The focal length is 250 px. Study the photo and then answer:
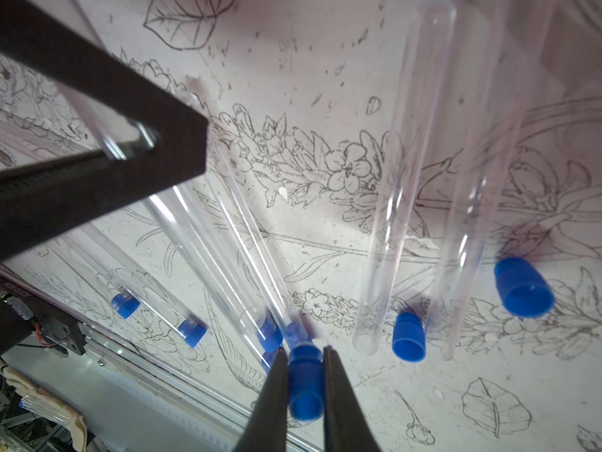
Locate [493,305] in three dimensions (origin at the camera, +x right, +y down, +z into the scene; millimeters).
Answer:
(91, 35, 118)

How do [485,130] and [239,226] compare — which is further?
[239,226]

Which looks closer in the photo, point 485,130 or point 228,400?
point 485,130

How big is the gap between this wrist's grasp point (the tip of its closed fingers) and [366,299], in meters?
0.059

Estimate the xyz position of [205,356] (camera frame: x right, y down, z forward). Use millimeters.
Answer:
(-93, 118, 250)

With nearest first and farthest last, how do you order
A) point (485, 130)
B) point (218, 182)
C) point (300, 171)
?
point (485, 130), point (300, 171), point (218, 182)

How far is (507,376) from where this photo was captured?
13.3 centimetres

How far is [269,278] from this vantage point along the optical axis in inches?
6.46

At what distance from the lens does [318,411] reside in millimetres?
82

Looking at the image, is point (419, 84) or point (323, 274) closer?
point (419, 84)

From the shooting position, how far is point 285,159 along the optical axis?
123 millimetres

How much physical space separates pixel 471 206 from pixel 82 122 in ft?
0.736

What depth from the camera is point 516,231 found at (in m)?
0.100

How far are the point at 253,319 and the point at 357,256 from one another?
100mm

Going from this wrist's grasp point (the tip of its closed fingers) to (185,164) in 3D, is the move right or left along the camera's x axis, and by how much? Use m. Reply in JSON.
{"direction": "left", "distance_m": 0.035}

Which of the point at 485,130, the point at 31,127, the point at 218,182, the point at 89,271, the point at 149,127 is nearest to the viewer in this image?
the point at 149,127

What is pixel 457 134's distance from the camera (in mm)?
93

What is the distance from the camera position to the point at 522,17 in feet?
0.241

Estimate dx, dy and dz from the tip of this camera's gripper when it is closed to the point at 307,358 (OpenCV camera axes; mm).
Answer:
(0, -5, -5)

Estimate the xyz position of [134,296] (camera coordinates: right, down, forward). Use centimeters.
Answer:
(-15.7, 6.2, 24.5)

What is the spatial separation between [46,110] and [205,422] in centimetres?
33.6

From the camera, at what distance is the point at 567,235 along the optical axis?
9.5cm

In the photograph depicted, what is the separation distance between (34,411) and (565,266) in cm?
100.1

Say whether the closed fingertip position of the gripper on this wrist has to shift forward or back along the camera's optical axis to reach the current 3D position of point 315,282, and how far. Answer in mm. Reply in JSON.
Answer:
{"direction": "forward", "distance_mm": 56}

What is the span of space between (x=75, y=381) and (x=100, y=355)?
0.207 metres

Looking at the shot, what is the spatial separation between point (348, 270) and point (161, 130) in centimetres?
10.7

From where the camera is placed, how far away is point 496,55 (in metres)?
0.079
